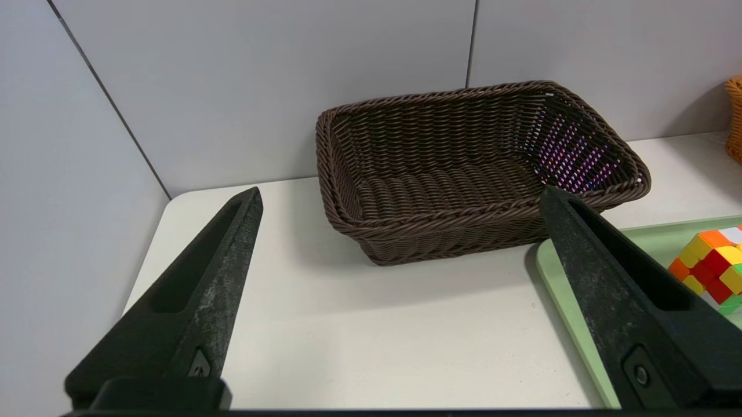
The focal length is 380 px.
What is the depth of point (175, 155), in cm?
46.9
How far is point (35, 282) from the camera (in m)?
0.292
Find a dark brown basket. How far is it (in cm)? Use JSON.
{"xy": [463, 168], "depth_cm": 48.7}
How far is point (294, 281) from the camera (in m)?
0.395
